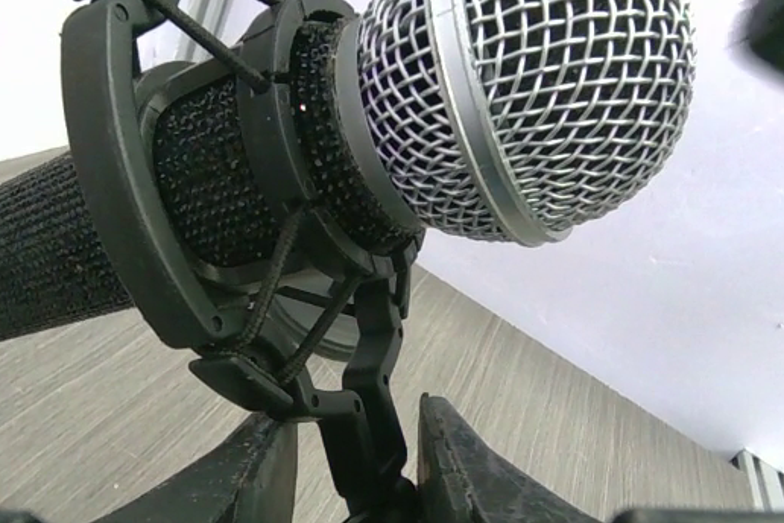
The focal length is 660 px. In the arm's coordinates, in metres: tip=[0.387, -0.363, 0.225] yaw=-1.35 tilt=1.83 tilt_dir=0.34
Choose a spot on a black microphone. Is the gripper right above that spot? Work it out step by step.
Black microphone: pixel (512, 120)
Spot straight below the gripper: (351, 408)
Error right in the image ≈ -0.007 m (as if seen from straight overhead; perspective puts the point's pixel right of the landing spot)
Error up in the image ≈ -0.026 m (as if seen from straight overhead; perspective puts the point's pixel above the landing spot)
Image right, in the arm's axes = (cos(yaw), sin(yaw)) = (cos(-1.35), sin(-1.35)) = (0.219, -0.976)
Image up, in the arm's axes = (-sin(yaw), cos(yaw)) = (0.976, 0.219)
Move = error right × image right + error up × image up = -0.007 × (0.219, -0.976) + (-0.026) × (0.976, 0.219) = (-0.027, 0.001) m
Target = tip + move = (0.387, -0.363) + (-0.027, 0.001) = (0.360, -0.362) m
Length of the move = √((-0.027)² + 0.001²) = 0.027 m
Lined up (within 0.02 m)? 0.027 ≥ 0.02, so no
